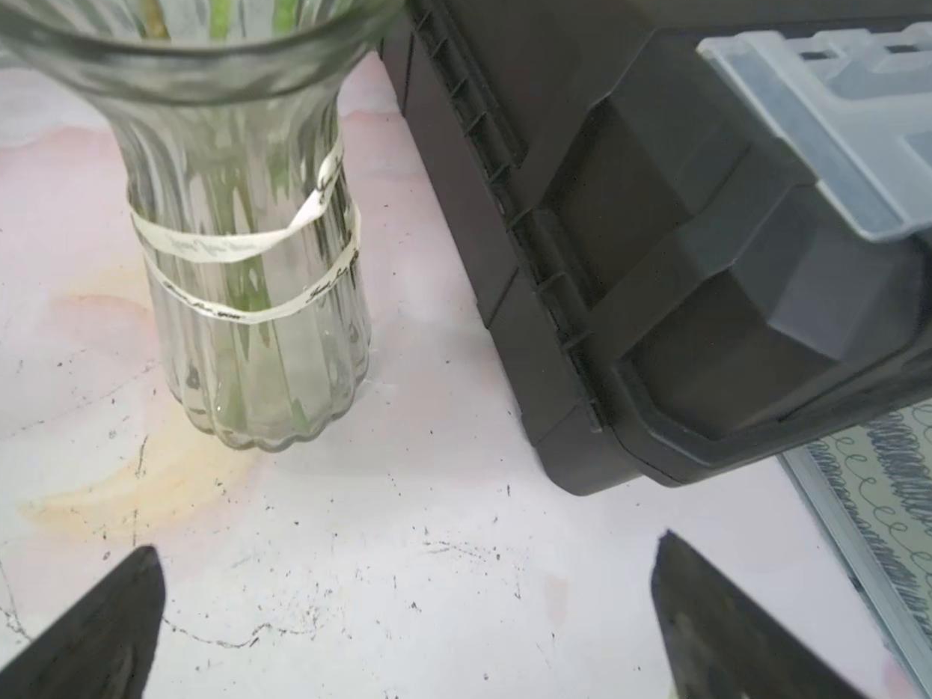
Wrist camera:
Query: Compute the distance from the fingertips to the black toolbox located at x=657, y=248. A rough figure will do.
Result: ~5 inches.
